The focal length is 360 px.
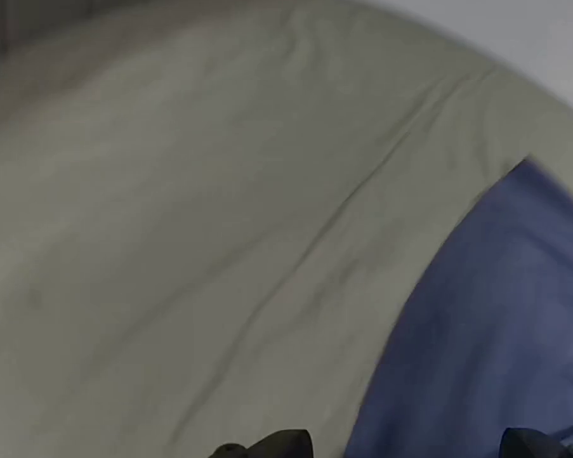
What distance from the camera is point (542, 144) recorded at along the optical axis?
1.471ft

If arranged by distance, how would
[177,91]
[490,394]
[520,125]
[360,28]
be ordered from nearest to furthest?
[490,394]
[177,91]
[520,125]
[360,28]

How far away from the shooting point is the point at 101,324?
6.73 inches

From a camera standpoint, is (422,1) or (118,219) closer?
(118,219)

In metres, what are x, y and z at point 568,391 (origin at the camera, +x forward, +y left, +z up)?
(0.171, -0.184, -0.108)

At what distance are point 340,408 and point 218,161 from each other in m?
0.19

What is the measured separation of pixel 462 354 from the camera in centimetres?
18.4

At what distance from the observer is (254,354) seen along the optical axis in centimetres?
17.3

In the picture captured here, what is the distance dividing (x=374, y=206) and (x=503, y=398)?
16.2 centimetres

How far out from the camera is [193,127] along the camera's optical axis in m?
0.29

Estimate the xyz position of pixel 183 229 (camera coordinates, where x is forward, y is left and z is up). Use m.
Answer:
(0.220, 0.064, 0.001)

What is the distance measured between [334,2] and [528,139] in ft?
1.67

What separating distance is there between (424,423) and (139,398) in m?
0.14

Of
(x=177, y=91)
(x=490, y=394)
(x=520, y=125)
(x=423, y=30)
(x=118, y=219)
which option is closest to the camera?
(x=490, y=394)

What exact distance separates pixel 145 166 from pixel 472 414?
266 millimetres

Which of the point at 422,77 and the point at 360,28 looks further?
the point at 360,28

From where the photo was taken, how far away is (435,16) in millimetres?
862

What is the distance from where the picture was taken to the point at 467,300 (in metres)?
0.21

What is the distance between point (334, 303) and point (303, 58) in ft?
1.14

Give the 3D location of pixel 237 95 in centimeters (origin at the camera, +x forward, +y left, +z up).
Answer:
(33.8, 5.3, 12.7)

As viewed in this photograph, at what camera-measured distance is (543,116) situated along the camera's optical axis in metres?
0.55

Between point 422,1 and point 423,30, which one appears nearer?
point 423,30

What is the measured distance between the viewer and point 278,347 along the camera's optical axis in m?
0.18
